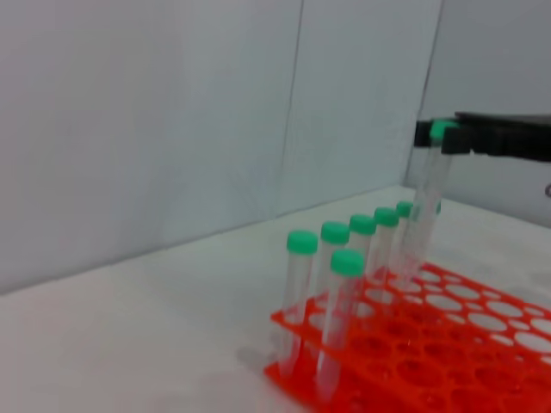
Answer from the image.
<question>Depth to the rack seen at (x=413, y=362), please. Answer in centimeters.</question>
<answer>The rack seen at (x=413, y=362) sits about 34.7 centimeters away.</answer>
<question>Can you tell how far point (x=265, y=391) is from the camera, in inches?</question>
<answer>Approximately 15.0 inches.</answer>
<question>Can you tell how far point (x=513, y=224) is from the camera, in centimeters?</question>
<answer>84.9 centimeters, roughly.</answer>
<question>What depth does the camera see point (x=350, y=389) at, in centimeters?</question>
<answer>Point (x=350, y=389) sits about 36.9 centimeters away.</answer>
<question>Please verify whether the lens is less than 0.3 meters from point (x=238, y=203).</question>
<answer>No</answer>
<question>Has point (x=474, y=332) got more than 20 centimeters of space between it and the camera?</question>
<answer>Yes</answer>
